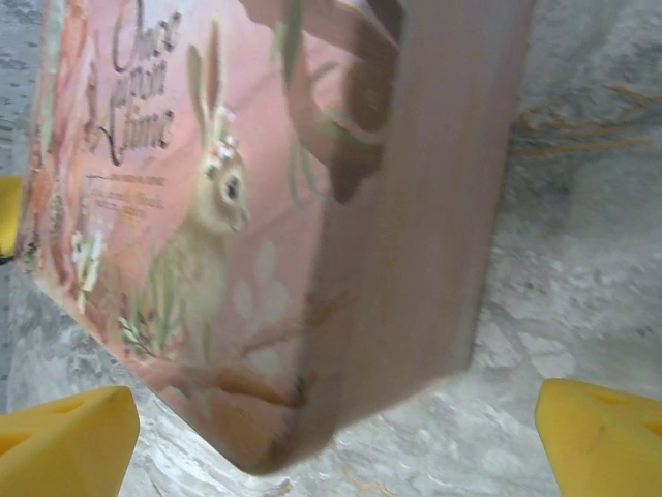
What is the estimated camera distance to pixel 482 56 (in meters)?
0.108

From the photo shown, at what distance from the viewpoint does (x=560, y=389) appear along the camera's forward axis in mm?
85

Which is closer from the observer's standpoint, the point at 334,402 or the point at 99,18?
the point at 334,402

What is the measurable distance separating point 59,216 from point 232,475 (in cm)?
16.3

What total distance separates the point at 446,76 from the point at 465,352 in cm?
8.8

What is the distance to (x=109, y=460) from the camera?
0.084 meters

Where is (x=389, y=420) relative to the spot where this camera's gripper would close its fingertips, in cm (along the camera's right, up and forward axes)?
(2.1, -3.2, 6.5)

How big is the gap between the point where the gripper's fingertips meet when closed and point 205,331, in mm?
35

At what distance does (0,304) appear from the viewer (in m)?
0.683

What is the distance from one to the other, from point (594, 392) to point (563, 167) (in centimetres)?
7.0

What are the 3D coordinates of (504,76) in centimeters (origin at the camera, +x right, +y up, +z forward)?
(5.2, 5.2, 12.1)

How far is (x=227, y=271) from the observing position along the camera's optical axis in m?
0.089

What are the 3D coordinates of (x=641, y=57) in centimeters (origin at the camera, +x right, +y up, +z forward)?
(8.5, 5.3, 11.1)

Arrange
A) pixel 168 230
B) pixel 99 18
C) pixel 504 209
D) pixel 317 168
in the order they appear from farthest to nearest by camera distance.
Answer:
pixel 99 18
pixel 504 209
pixel 168 230
pixel 317 168

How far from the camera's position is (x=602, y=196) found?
11.5 cm

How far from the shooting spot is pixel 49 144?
0.198 metres

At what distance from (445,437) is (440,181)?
95mm

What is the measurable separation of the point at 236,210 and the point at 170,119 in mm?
44

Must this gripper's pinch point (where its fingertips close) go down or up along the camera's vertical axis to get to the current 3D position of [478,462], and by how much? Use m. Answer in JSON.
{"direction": "down", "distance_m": 0.036}

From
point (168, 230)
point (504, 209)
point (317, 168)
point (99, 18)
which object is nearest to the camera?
point (317, 168)

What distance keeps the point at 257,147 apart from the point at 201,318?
0.042 meters

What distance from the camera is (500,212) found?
5.29 inches

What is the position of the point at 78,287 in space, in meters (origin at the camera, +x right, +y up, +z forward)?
(-0.101, -0.015, 0.159)

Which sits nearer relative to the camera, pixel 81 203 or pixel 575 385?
pixel 575 385

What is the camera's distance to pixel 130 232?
0.413 ft

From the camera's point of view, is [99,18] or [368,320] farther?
[99,18]

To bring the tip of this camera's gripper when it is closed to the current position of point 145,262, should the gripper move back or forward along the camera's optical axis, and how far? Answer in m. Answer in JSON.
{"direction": "forward", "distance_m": 0.024}
